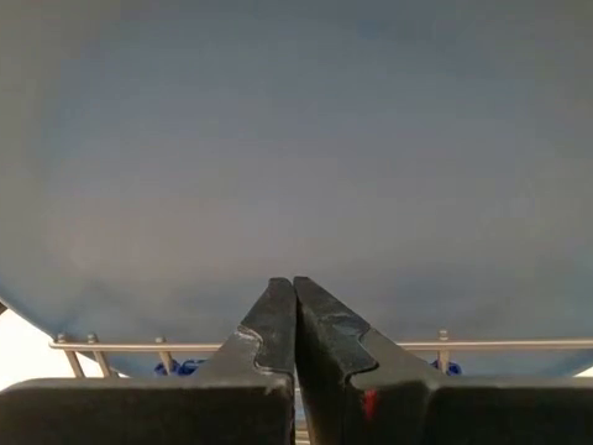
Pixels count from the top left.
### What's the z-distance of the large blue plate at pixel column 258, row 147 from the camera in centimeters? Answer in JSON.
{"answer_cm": 12.4}

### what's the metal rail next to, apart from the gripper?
the big blue-grey rounded surface

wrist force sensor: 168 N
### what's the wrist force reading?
168 N

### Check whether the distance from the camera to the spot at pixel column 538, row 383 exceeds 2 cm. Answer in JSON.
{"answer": true}

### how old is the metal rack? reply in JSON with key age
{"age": "can't tell from the photo"}

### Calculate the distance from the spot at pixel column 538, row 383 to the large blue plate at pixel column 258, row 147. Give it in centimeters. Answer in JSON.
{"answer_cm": 10.0}

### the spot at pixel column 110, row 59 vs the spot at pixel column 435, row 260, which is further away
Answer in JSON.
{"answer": "spot at pixel column 435, row 260"}

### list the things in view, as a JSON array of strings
["large blue-grey rounded surface, maybe a plate", "metal wire rack", "dark gripper jaws"]

